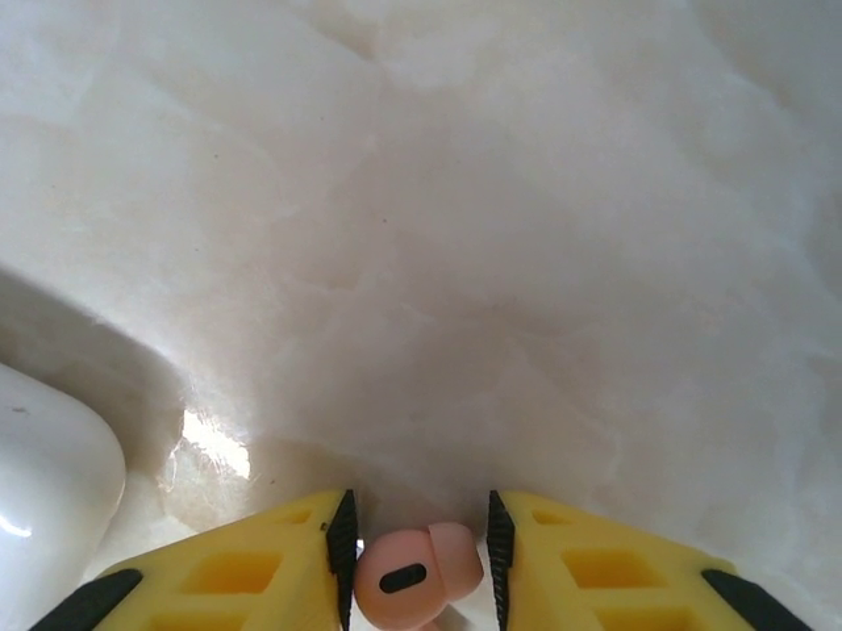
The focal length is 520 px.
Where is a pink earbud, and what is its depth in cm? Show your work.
Position in the image: (413, 571)
Endpoints: (355, 592), (482, 568)
Apparent size = √((482 − 355)² + (592 − 568)²) = 129 px
Actual size ≈ 2.2 cm
Distance from the camera = focal length × actual size ÷ apparent size = 520 × 2.2 ÷ 129 = 8.9 cm
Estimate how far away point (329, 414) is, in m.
0.088
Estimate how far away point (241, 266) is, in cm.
8.2
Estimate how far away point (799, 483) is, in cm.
9.3
